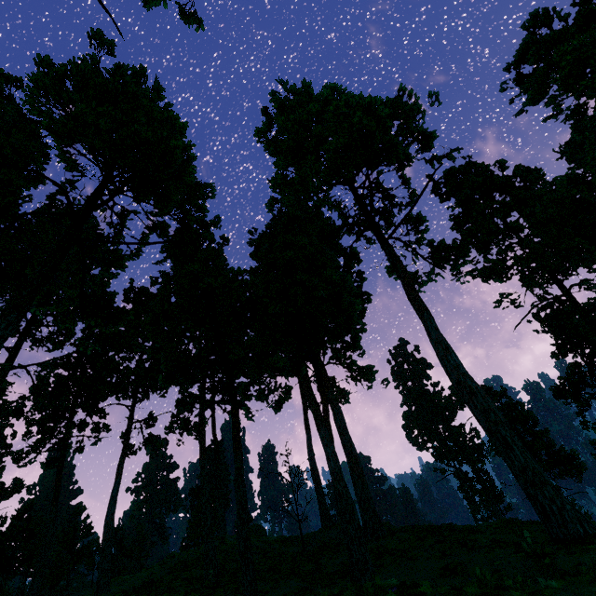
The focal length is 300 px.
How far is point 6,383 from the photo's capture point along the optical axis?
43.1m

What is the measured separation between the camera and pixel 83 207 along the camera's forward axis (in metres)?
14.0

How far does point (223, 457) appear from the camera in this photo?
6769 centimetres

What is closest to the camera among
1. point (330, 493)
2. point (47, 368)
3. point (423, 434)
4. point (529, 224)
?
point (529, 224)

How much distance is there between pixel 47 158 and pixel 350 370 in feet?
98.8

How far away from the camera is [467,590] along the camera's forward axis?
4703 mm

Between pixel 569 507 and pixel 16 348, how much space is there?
60.1 m

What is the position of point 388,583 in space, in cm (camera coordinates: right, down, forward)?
(152, 479, 500)

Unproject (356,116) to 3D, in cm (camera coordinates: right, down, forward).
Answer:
(362, -1125, 1852)

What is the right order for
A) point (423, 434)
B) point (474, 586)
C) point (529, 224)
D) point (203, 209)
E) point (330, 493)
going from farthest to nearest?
point (330, 493), point (423, 434), point (529, 224), point (203, 209), point (474, 586)

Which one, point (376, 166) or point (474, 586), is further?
point (376, 166)

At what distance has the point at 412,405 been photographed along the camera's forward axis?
6072 centimetres

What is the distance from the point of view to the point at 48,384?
85.0 ft

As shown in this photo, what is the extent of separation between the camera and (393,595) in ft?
14.6

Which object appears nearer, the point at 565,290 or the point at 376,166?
the point at 376,166

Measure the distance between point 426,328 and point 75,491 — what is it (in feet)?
329

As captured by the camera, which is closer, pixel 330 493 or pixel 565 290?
pixel 565 290

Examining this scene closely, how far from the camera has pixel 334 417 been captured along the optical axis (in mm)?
24844

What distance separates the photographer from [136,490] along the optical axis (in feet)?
236

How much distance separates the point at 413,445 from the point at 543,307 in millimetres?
36857

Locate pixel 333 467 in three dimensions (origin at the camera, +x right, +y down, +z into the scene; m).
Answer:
(1.51, 7.16, 12.56)

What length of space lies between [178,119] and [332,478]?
55.4ft

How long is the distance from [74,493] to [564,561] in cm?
10303
